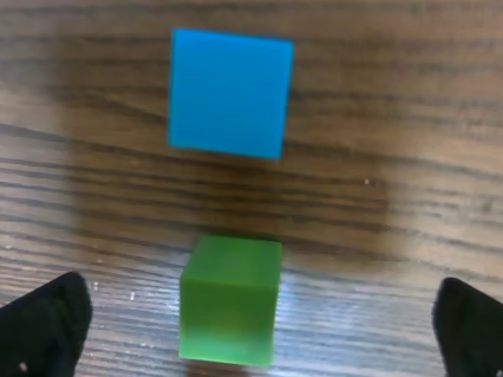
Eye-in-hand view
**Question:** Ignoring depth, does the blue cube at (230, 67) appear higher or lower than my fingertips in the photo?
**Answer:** Higher.

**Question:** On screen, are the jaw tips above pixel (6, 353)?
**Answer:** Yes.

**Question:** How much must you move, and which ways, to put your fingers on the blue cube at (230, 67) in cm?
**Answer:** Left by 0.7 centimeters, up by 5.4 centimeters, forward by 1.6 centimeters.

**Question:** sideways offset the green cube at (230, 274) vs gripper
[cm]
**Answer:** Left by 0.8 centimeters.

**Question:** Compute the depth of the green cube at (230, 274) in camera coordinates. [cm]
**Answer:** 10.4 centimeters.

